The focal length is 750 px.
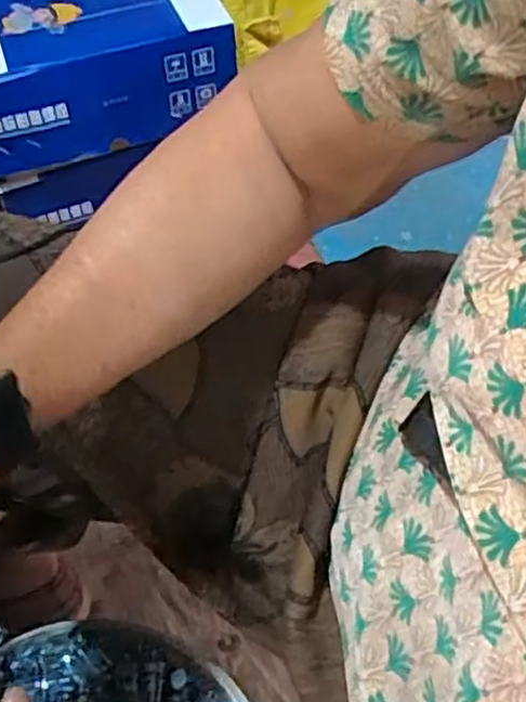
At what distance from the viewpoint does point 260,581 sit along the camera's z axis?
51.0cm

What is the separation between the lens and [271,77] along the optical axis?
1.209 ft

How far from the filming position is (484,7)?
0.260 m

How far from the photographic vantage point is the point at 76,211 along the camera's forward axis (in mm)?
888

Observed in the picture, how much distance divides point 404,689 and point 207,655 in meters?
0.506

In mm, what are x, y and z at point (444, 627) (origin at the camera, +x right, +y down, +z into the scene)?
(75, 115, 320)

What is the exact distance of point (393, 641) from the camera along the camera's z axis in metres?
0.348

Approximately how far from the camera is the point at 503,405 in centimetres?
27.3

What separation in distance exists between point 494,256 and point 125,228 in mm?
167

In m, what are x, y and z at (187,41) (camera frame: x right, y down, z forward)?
(-0.078, -0.318, 0.764)

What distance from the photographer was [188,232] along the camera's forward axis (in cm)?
35.0

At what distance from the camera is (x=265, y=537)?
469mm

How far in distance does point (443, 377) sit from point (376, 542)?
0.099 meters

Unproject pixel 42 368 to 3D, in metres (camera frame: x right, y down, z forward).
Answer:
(-0.095, 0.007, 0.319)

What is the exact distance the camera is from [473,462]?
298 millimetres

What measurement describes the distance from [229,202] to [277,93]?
0.058 metres
